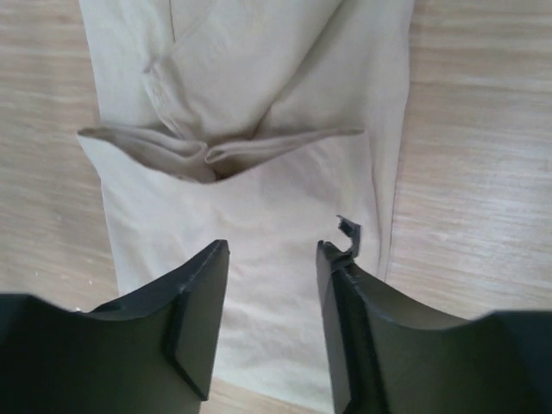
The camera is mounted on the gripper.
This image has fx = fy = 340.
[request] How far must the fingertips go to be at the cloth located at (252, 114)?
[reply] 106 mm
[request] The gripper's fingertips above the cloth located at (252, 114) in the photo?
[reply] no
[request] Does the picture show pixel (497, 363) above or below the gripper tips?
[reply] below
